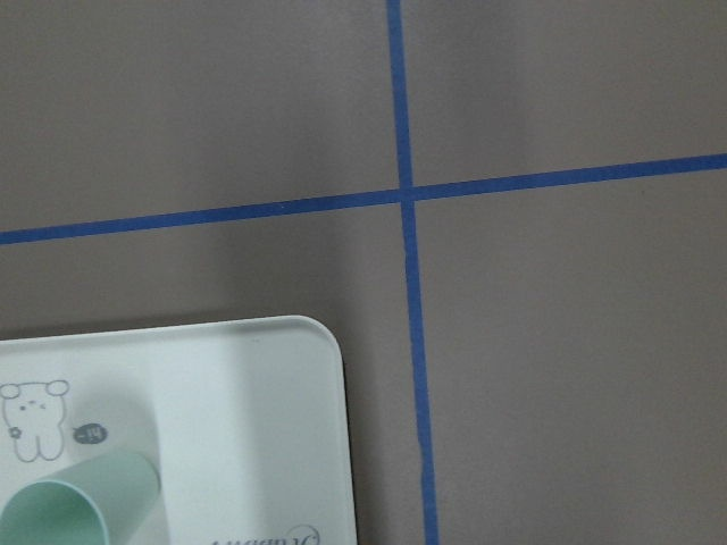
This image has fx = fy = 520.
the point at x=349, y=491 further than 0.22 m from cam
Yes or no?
yes
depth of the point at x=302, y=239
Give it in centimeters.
39.7 cm
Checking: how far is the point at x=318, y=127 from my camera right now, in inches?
15.5 in
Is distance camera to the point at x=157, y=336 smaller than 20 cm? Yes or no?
no
